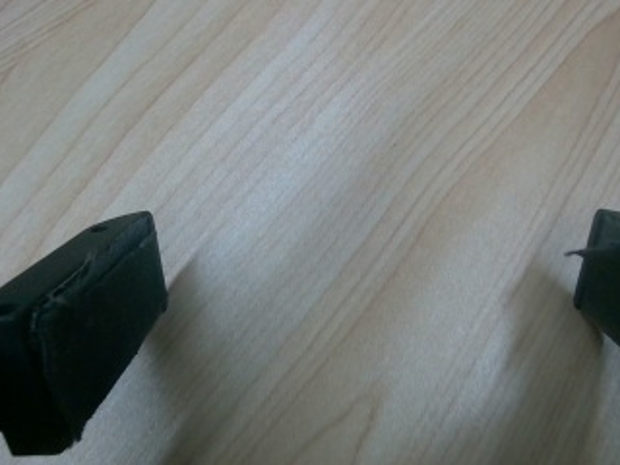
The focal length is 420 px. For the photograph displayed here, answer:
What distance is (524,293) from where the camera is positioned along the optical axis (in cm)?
9.4

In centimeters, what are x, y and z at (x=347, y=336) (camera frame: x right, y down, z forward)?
(0.8, 2.3, 9.3)

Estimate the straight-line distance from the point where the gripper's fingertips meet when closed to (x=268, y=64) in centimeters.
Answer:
6.1

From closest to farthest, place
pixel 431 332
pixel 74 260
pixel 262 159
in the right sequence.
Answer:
pixel 74 260 → pixel 431 332 → pixel 262 159

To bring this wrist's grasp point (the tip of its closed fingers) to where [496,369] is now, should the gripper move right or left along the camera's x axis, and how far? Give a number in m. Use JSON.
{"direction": "right", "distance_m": 0.023}

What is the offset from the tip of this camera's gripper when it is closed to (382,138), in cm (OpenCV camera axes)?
(0.2, -2.7, 0.2)

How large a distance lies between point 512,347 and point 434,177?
0.148 feet

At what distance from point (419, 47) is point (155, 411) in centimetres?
11.9

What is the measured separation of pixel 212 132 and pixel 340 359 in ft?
0.23

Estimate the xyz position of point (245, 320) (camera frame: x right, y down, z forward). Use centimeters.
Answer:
(-1.4, 2.0, 9.5)

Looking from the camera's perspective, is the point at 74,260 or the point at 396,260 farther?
the point at 396,260

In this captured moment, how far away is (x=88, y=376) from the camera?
65 millimetres

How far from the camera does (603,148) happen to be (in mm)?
109

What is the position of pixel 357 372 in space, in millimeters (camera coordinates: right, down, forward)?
(10, 30, 89)

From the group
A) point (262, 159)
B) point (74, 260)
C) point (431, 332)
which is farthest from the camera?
point (262, 159)

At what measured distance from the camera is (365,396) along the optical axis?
8.7 cm

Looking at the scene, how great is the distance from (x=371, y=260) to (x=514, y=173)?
46 mm

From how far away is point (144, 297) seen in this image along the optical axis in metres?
0.08

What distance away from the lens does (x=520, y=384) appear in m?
0.09

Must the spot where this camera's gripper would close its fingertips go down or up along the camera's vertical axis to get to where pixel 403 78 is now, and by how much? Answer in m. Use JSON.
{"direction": "up", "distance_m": 0.047}

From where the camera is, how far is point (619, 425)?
0.268 feet

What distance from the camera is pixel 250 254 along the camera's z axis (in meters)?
0.10

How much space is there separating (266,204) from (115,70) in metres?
0.06

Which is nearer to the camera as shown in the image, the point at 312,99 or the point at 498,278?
the point at 498,278

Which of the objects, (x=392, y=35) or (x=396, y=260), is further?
(x=392, y=35)

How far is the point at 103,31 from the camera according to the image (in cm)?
13.3
